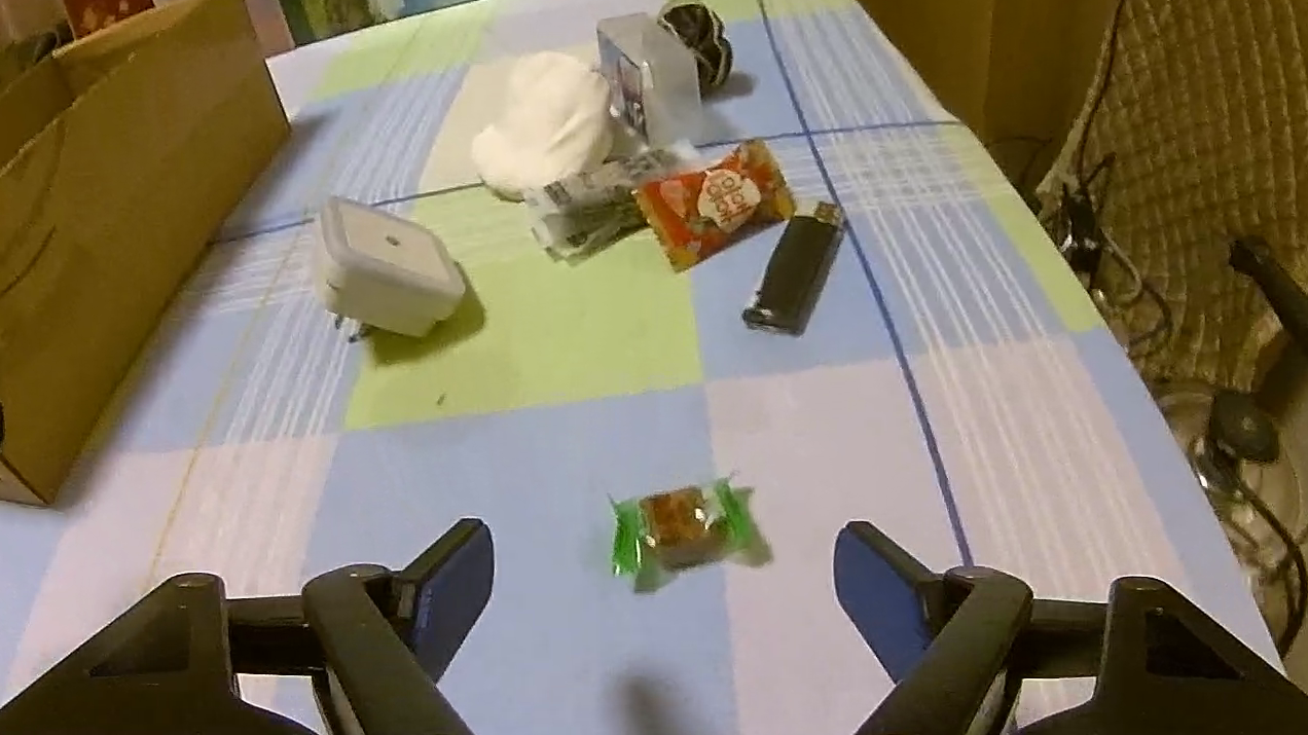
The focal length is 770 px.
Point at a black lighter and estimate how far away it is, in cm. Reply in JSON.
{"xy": [794, 272], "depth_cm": 31.2}
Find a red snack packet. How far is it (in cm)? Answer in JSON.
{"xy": [717, 200], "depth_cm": 33.5}
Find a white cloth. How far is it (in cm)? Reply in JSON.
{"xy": [552, 123], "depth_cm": 38.5}
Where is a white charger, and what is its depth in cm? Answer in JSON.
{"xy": [388, 267], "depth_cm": 29.3}
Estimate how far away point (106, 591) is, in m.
0.242
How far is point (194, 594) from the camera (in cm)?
7.6
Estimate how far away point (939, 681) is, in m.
0.069
